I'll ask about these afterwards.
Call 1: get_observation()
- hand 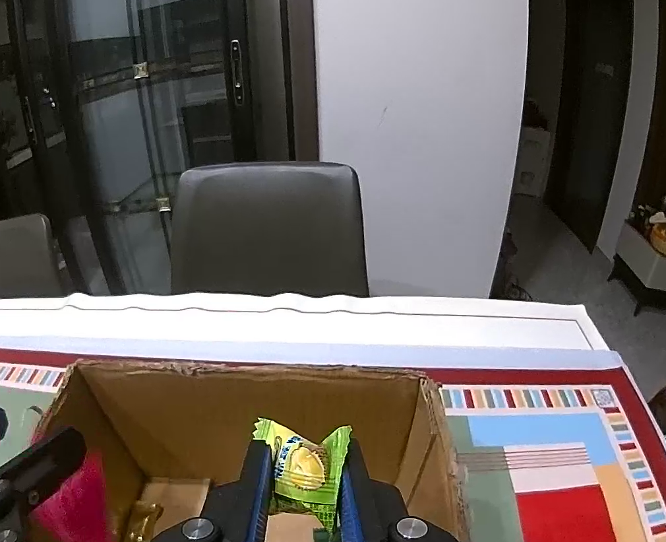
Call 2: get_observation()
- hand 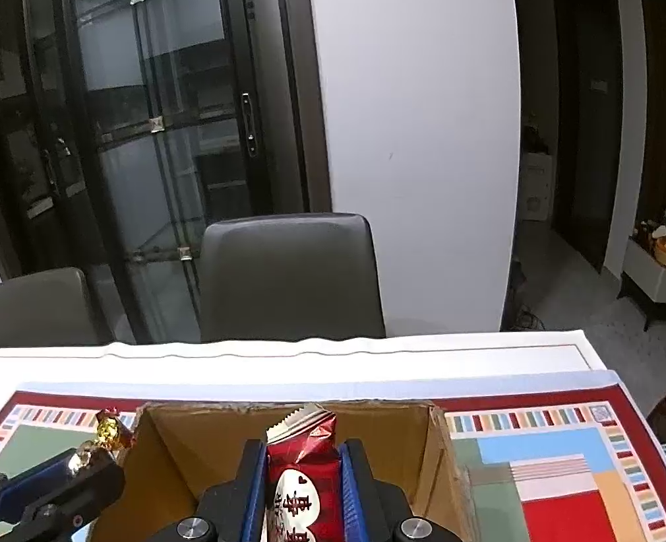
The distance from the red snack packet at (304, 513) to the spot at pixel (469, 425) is 39.9 cm.
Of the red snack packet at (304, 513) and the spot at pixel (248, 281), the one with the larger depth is the spot at pixel (248, 281).
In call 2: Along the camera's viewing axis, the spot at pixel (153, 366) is 57.9 cm out.
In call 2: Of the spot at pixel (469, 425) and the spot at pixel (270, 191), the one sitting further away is the spot at pixel (270, 191).
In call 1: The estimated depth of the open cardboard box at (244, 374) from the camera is 22.7 cm.
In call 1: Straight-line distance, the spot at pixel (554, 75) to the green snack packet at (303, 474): 353.2 cm.
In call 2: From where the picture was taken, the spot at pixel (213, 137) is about 128.6 cm away.
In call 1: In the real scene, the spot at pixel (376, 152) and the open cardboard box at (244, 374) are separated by 101.5 cm, point to point.
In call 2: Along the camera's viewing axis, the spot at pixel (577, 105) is 247.7 cm out.
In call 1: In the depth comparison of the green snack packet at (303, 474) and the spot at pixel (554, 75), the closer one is the green snack packet at (303, 474).
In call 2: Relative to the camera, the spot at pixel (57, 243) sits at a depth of 177.0 cm.
